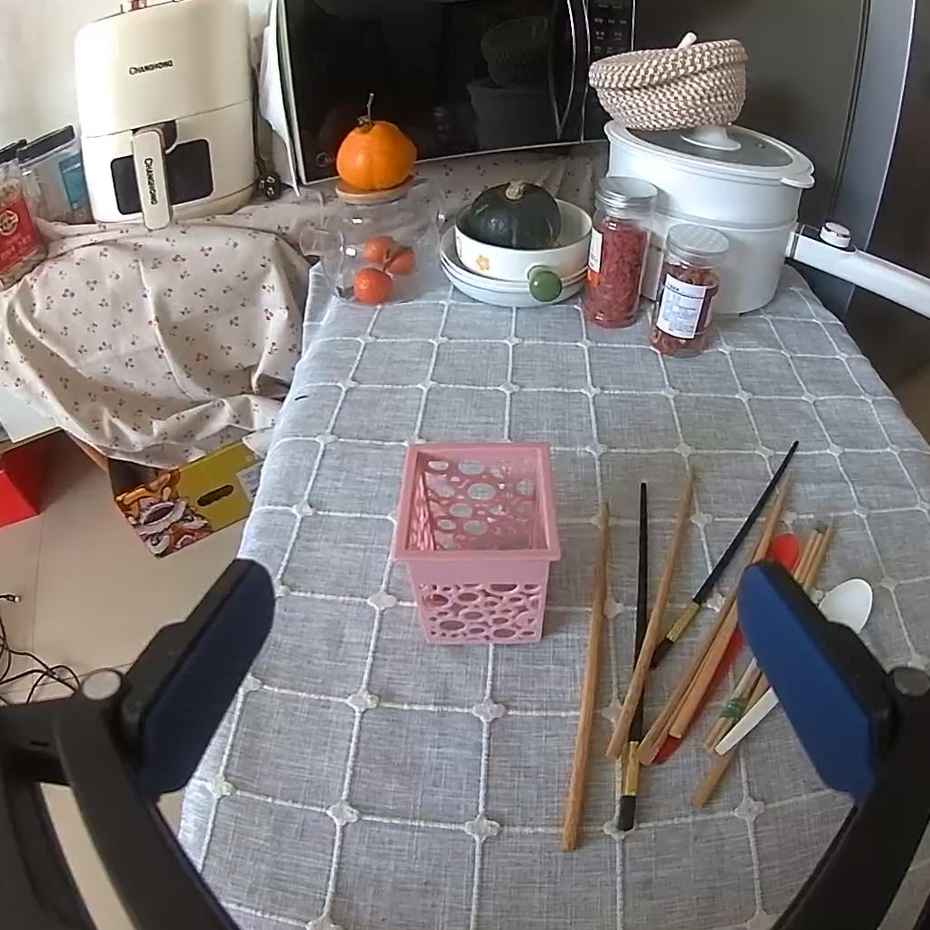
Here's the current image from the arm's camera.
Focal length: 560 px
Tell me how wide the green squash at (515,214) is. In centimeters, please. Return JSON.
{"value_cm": 10.0}

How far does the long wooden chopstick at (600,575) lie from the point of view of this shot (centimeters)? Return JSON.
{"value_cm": 34.0}

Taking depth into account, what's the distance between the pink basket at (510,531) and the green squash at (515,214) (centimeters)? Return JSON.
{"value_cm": 34.6}

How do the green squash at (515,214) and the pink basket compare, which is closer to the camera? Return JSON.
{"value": "pink basket"}

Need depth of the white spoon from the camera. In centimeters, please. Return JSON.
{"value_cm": 30.2}

